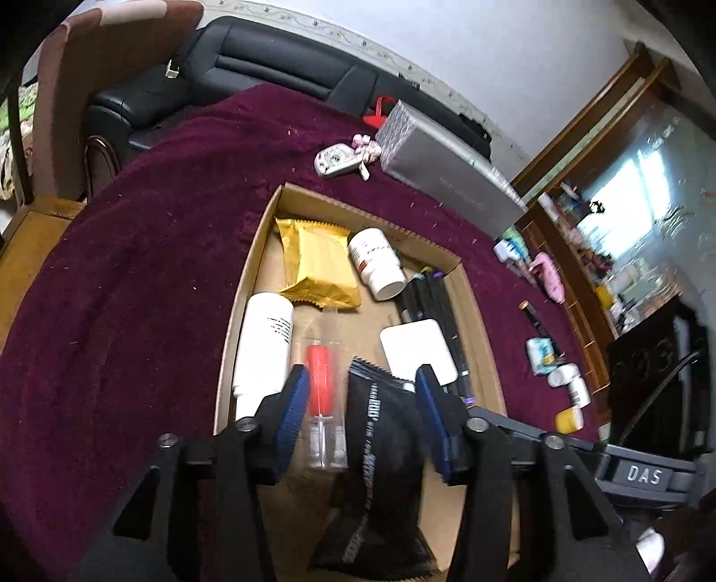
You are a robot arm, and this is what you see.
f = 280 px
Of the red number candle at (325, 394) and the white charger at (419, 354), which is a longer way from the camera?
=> the white charger
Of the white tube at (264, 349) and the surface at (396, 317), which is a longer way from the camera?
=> the surface at (396, 317)
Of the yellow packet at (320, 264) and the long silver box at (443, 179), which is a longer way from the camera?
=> the long silver box
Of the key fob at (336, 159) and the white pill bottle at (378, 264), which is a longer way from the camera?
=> the key fob
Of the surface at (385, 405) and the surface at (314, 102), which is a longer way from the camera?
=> the surface at (314, 102)
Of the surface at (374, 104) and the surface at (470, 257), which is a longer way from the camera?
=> the surface at (374, 104)
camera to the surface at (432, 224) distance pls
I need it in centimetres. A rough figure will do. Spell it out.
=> thirty-eight centimetres
